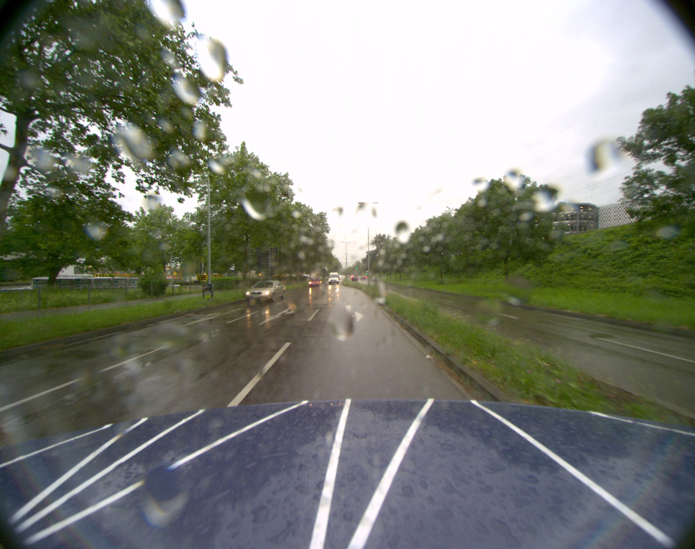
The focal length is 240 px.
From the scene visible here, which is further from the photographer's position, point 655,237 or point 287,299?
point 287,299

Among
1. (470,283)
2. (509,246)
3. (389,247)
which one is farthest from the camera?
(389,247)

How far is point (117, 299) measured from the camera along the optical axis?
18017 mm

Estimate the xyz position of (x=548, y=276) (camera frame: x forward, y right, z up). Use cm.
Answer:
(2252, 1842, 10)

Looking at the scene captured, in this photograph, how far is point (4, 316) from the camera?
22.6 ft

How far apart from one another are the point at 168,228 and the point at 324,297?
33778 mm

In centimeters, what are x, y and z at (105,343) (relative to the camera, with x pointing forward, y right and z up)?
(763, -761, -207)

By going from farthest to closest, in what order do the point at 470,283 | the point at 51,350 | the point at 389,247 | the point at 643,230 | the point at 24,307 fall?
the point at 389,247, the point at 470,283, the point at 24,307, the point at 643,230, the point at 51,350

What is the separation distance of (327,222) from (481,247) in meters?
32.1

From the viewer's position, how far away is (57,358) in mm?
6302

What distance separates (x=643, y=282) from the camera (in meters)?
14.4

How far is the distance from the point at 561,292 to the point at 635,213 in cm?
922

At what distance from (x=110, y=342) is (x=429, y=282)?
40.2m

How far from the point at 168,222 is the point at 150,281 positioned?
21707 millimetres

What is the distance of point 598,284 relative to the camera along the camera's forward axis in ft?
53.4

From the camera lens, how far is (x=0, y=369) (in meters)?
5.08

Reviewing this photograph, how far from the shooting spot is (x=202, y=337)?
23.7ft

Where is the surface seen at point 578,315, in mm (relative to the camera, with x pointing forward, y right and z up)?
(10489, 9856, -1631)

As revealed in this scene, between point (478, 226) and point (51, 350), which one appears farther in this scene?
point (478, 226)

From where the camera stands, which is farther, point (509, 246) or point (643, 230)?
point (509, 246)

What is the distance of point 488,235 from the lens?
19.8 m

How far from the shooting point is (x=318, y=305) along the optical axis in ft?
47.1

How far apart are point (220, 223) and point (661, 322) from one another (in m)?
23.9
